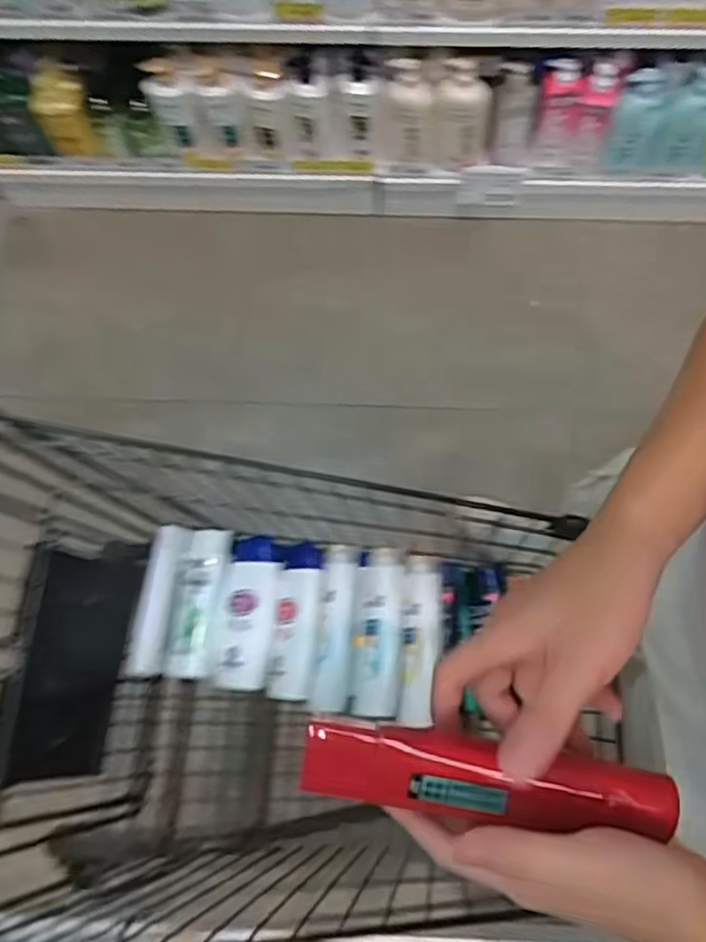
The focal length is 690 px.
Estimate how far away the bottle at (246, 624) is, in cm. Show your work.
Opposite edges: (256, 537), (236, 692)
Actual span ≈ 18.9 cm
Span in pixels = √((256 - 236)² + (692 - 537)²) = 156 px
Distance = focal length · actual span / span in pixels = 690 · 18.9 / 156 = 83.6 cm
